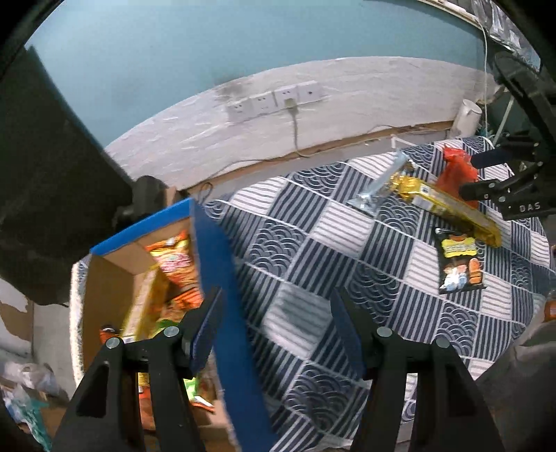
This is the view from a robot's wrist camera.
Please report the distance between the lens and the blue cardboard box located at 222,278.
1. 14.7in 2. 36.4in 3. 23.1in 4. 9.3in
4.
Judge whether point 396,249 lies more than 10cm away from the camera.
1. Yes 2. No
1.
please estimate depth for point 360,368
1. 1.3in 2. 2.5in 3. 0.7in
2.
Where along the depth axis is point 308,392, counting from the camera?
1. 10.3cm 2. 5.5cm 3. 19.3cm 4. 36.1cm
3.
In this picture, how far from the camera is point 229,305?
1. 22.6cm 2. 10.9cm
1.
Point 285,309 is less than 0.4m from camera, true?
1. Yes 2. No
1.
